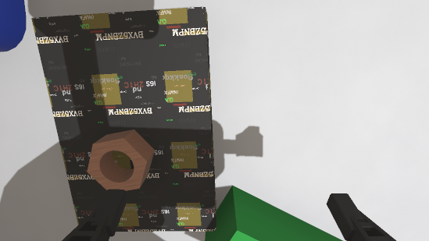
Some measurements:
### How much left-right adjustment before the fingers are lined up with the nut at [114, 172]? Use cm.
7.9 cm to the left to line up with the nut at [114, 172].

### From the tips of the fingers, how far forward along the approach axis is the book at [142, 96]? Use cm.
About 7.9 cm, forward only.

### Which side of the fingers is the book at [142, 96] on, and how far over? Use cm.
From here, 5.7 cm to the left.

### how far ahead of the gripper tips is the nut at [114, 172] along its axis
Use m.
The nut at [114, 172]: 0.055 m.

